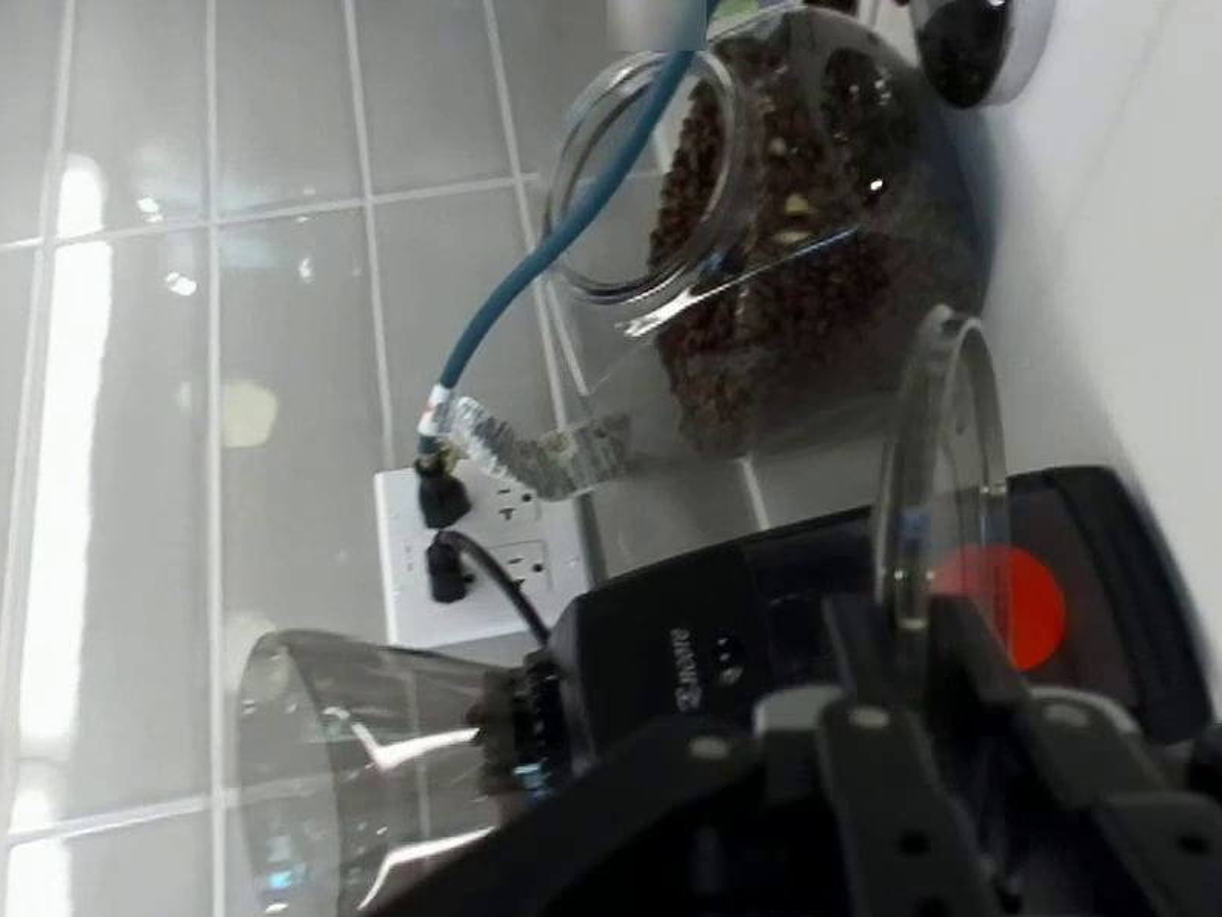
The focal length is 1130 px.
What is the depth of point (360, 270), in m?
0.750
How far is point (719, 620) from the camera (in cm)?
39.8
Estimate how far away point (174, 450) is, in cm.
68.0
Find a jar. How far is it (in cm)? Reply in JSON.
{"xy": [770, 256], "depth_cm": 49.5}
